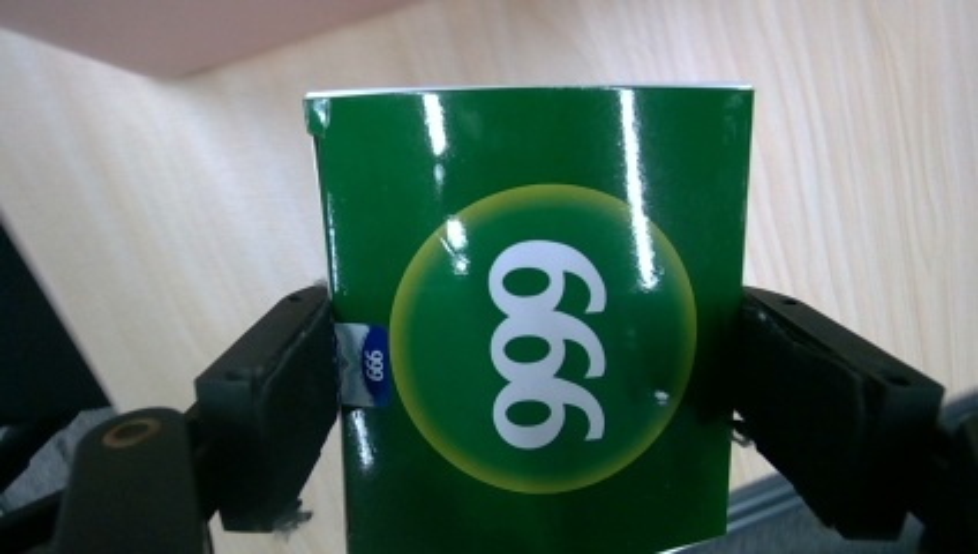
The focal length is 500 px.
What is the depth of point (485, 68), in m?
0.227
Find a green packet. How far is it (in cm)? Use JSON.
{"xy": [533, 208], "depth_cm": 7.8}
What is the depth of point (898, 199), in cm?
27.1
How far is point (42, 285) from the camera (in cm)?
22.2
